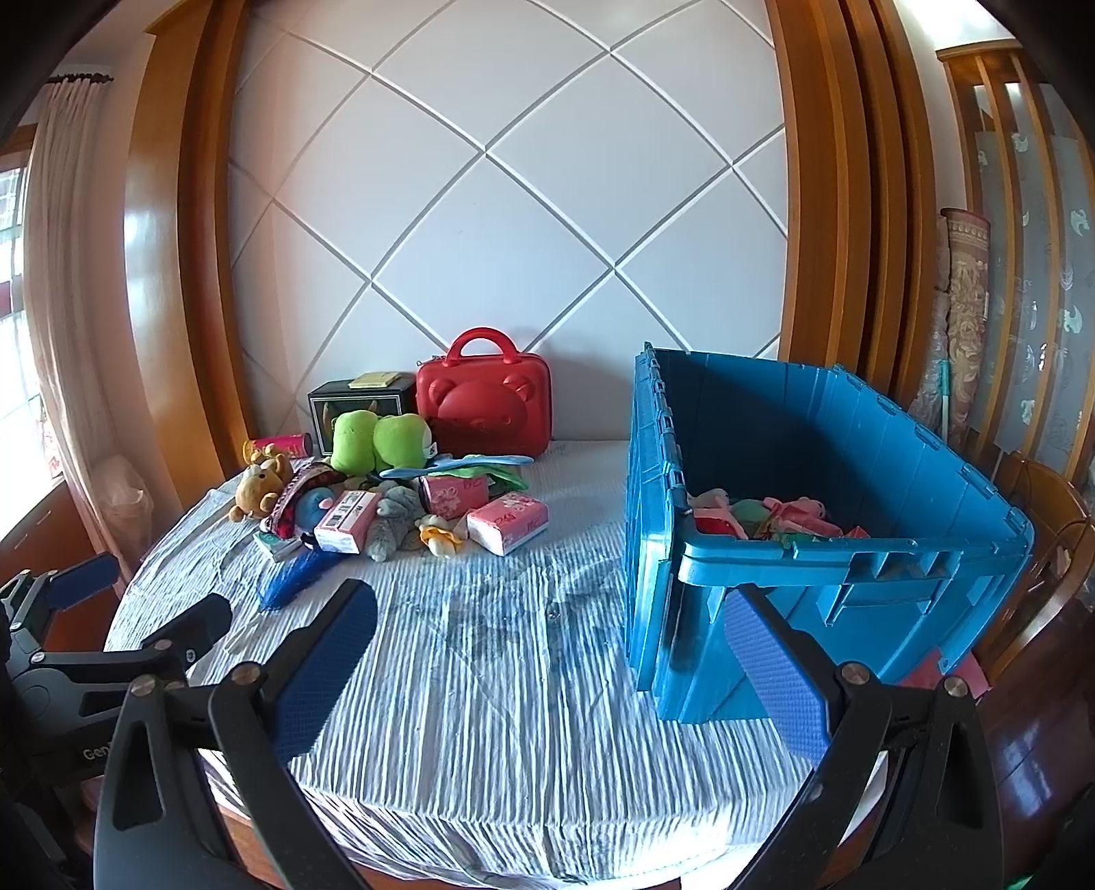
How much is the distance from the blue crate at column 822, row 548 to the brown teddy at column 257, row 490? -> 92.0 cm
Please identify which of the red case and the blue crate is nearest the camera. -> the blue crate
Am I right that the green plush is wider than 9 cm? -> yes
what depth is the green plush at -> 77.1 cm
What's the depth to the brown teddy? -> 72.1 cm
